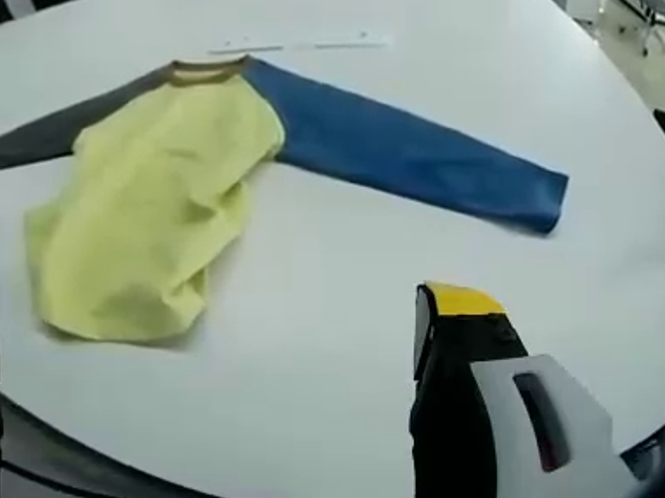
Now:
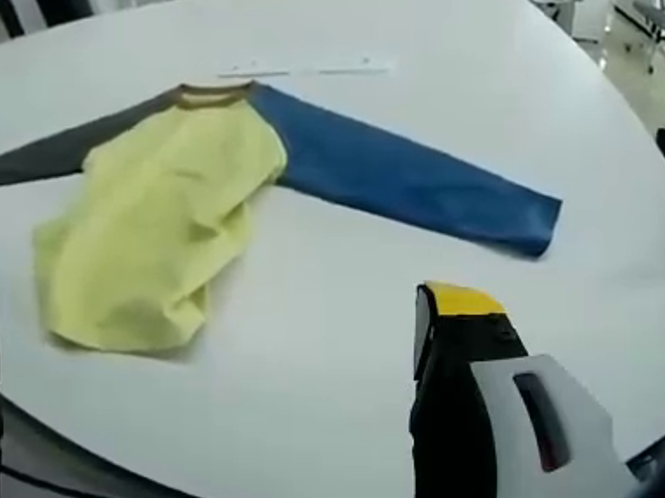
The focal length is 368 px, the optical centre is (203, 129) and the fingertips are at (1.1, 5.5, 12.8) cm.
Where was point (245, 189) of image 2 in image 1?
[242, 166]
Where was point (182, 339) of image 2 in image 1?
[182, 327]
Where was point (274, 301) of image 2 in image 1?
[276, 283]
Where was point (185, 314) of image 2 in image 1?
[185, 300]
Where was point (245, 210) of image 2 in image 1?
[242, 188]
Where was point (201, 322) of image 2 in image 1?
[201, 307]
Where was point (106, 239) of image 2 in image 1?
[97, 222]
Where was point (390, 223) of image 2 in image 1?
[393, 199]
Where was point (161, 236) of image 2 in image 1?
[156, 217]
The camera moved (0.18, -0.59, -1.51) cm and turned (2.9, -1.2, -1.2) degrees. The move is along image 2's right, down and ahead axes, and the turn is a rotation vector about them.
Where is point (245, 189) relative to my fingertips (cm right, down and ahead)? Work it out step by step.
In image 1: (242, 166)
Lens distortion: small
With the camera's turn undone = (242, 166) rotated by (-2.9, 1.2, 1.2) degrees = (249, 186)
Parallax in x = 249 - 245 = 4 px, too small to triangulate
Depth by eye: about 37.4 cm
Right of the camera = (x - centre x) * depth / focal length = (245 - 203) * 37.4 / 368 = 4.3 cm
Down from the camera = (y - centre y) * depth / focal length = (189 - 129) * 37.4 / 368 = 6.1 cm
From the fingertips = (right, down, depth) - fingertips = (4.3, 6.1, 37.4) - (1.1, 5.5, 12.8) = (3.2, 0.6, 24.6) cm
Between the fingers? no
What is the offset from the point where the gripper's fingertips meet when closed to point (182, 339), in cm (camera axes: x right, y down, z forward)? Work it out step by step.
In image 1: (182, 327)
Lens distortion: too large to triangulate
Depth by eye: about 25.0 cm
Right of the camera: about -1.6 cm
Down from the camera: about 16.2 cm
From the fingertips = (right, down, depth) - fingertips = (-1.6, 16.2, 25.0) - (1.1, 5.5, 12.8) = (-2.7, 10.7, 12.2) cm
Between the fingers? no
